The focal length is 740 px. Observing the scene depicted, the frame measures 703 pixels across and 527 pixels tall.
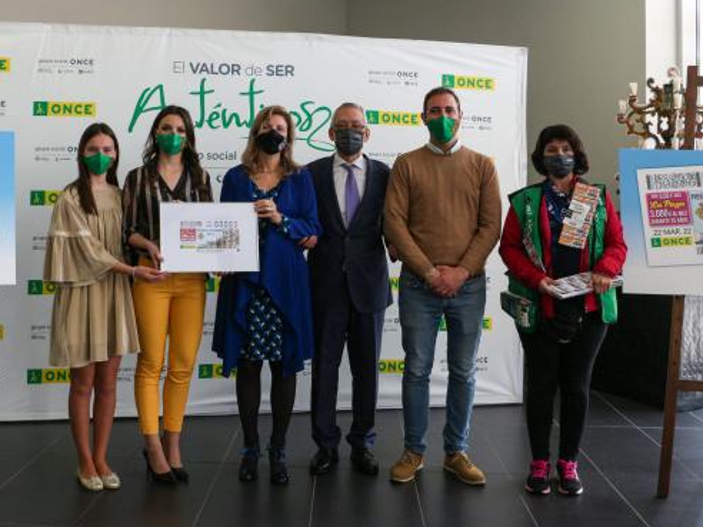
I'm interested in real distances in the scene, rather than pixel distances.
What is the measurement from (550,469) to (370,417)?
2.61 feet

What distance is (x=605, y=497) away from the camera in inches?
114

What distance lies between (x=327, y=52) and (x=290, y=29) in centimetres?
407

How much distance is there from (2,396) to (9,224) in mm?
1512

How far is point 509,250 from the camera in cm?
292

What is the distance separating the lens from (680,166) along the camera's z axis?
2964 millimetres

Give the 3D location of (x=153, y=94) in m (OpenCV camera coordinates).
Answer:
(-1.06, -0.90, 3.90)

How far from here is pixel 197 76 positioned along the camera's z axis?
394cm

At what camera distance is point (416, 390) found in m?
2.99

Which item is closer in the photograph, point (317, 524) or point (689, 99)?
point (317, 524)

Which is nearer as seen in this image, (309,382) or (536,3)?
(309,382)

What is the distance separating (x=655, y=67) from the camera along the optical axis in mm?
5163

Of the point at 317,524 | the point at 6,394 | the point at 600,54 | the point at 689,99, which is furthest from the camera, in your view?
the point at 600,54

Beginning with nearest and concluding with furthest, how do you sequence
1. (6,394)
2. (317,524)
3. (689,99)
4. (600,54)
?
1. (317,524)
2. (689,99)
3. (6,394)
4. (600,54)

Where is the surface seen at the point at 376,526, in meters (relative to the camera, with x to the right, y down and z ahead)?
(0.08, 0.89, 2.55)

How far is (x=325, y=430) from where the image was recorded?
3.09 metres

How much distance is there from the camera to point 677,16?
203 inches

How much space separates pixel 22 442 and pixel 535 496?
7.66 ft

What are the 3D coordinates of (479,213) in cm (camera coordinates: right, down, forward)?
(50, -20, 297)

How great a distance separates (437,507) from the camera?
2735 millimetres

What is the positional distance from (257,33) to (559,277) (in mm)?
2196

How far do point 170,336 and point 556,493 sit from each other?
1.62 metres

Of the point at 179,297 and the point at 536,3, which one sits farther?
the point at 536,3
